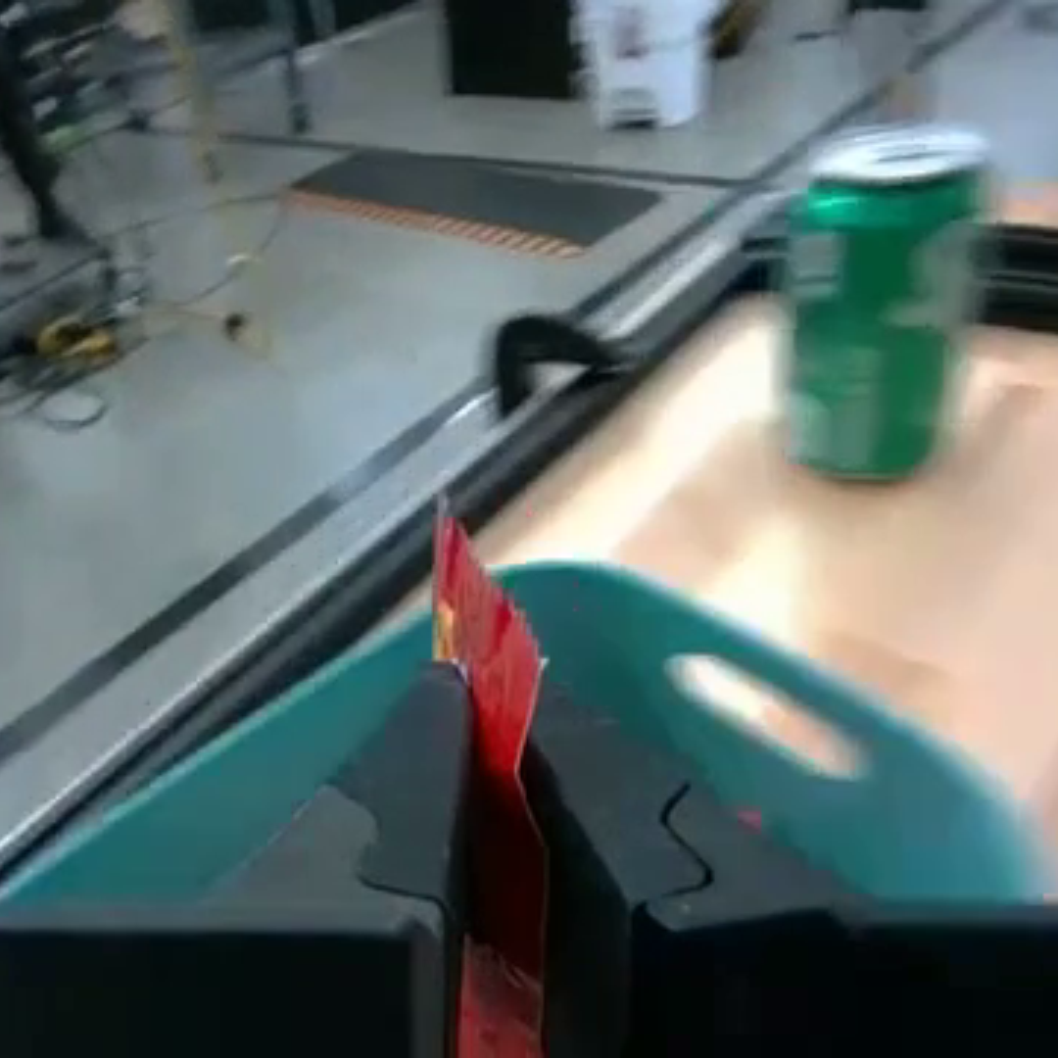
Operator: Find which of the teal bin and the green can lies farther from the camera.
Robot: the green can
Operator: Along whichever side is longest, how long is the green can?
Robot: ~12.4 cm
